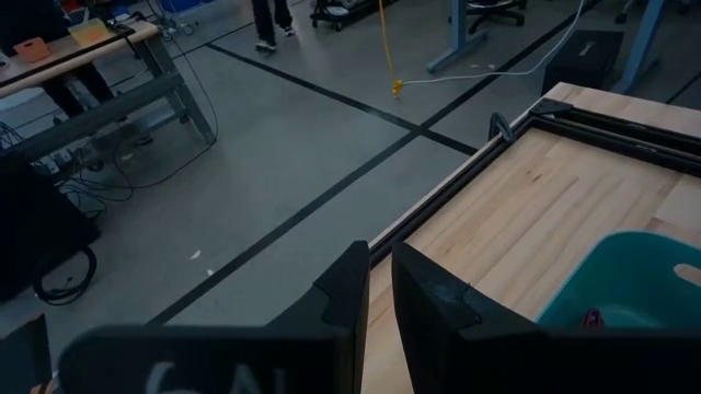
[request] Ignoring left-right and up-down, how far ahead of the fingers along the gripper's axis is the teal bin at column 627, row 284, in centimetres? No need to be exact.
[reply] 24 centimetres ahead.
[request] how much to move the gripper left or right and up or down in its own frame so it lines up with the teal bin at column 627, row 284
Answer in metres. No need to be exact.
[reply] The gripper should go 0.30 metres right and 0.17 metres down.
